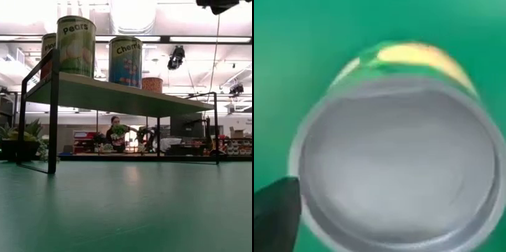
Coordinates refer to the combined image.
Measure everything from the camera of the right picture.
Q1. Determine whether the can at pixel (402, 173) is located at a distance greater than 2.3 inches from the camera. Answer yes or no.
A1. yes

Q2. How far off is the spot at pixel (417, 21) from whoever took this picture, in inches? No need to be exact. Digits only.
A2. 6

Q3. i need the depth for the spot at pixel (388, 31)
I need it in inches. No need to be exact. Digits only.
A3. 7

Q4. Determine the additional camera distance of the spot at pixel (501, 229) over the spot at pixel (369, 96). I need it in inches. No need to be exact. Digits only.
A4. 3

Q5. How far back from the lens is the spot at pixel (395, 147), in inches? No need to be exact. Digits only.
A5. 5

